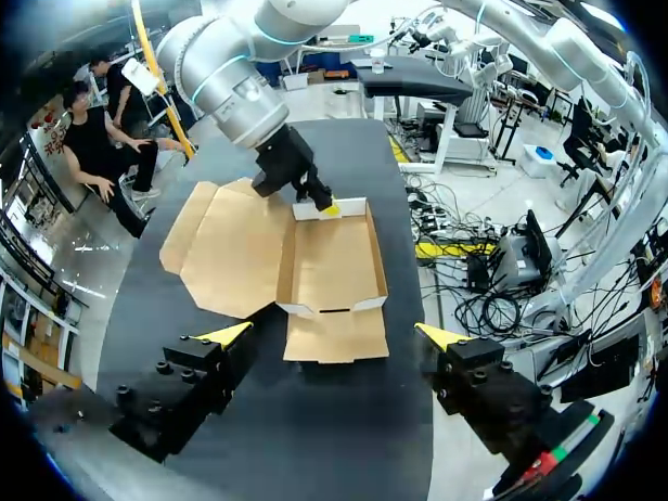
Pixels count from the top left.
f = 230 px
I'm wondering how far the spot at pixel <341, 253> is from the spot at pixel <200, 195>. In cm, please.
About 26.6 cm.
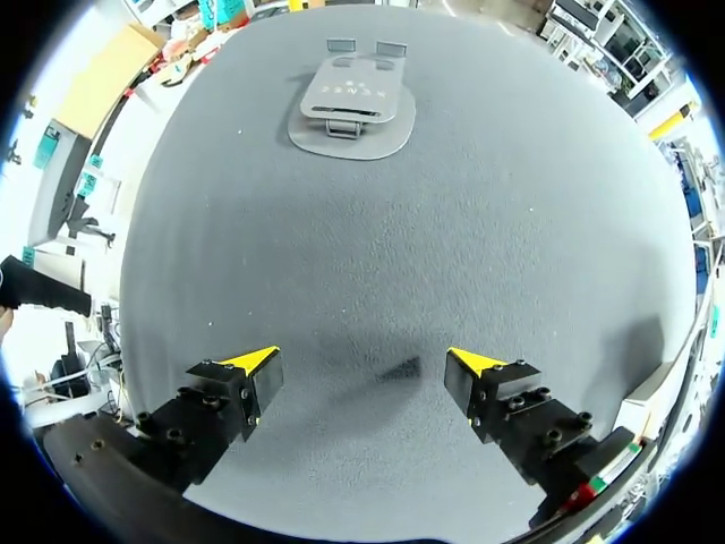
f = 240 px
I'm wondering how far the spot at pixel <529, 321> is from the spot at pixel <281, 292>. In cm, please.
About 14.7 cm.
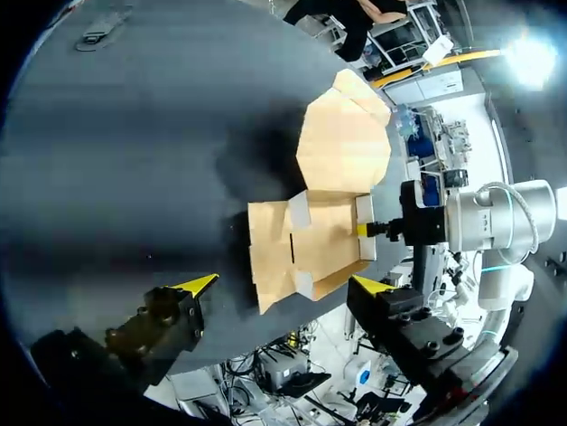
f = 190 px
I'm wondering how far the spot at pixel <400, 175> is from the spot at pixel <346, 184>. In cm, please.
About 50.3 cm.
